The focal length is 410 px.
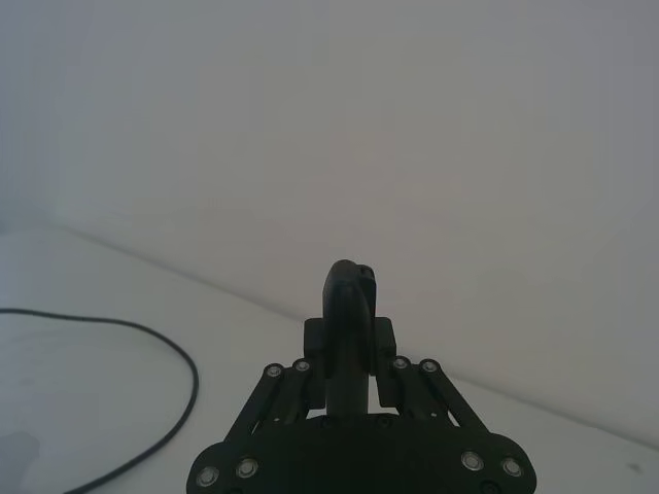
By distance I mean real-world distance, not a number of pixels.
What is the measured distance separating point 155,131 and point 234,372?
0.903 feet

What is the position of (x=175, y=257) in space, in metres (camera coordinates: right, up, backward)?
(-0.188, -0.013, -0.504)

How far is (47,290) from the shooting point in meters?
0.45

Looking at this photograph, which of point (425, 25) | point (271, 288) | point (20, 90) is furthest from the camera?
point (20, 90)

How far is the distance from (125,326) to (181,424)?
14.6 cm

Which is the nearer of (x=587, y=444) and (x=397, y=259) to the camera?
(x=587, y=444)

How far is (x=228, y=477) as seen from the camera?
0.306 feet

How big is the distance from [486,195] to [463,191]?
0.02 meters

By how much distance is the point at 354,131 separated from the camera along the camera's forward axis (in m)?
0.34

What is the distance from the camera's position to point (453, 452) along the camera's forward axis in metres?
0.10

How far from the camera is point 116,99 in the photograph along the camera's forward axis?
17.62 inches

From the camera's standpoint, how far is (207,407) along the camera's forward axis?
0.30 meters

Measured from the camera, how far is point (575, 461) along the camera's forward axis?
0.894 ft

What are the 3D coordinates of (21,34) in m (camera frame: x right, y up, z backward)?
(-0.372, 0.260, -0.490)

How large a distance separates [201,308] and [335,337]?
1.029 feet

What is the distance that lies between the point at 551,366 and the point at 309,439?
0.30m

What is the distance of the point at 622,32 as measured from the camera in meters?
0.24

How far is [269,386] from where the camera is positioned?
0.14 metres

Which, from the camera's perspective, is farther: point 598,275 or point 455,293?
point 455,293

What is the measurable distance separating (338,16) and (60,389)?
1.188ft

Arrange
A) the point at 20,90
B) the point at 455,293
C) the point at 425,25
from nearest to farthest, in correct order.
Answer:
the point at 425,25 < the point at 455,293 < the point at 20,90

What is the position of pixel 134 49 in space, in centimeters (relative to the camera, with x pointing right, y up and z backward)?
(-19.5, 20.0, -40.7)
